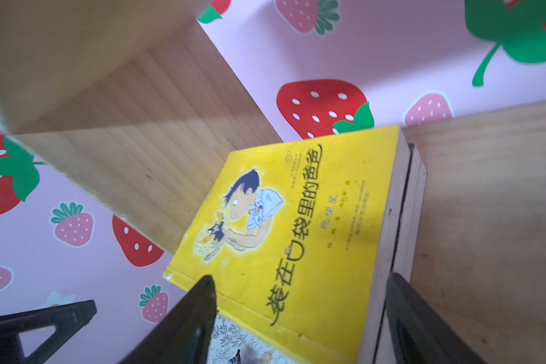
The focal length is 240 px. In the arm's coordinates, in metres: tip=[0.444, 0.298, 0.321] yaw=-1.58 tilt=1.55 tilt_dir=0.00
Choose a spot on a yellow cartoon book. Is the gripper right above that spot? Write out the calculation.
Yellow cartoon book: pixel (296, 233)
Where the gripper would land: (341, 336)
Gap right in the picture ~ -0.019 m
Gap up in the picture ~ 0.062 m
Picture right, in the arm's axes = (cos(yaw), sin(yaw)) = (cos(-1.58), sin(-1.58)) = (-0.009, -1.000)
Picture up, in the arm's axes = (-sin(yaw), cos(yaw)) = (1.000, -0.009)
Move = gap right * picture right + gap up * picture up = -0.019 * (-0.009, -1.000) + 0.062 * (1.000, -0.009) = (0.062, 0.018) m
Target = tip + move = (0.444, 0.298) + (0.062, 0.018) = (0.506, 0.316) m
Length of the move = sqrt(0.062**2 + 0.018**2) = 0.065 m
Lined up (within 0.02 m)? 0.065 >= 0.02, so no
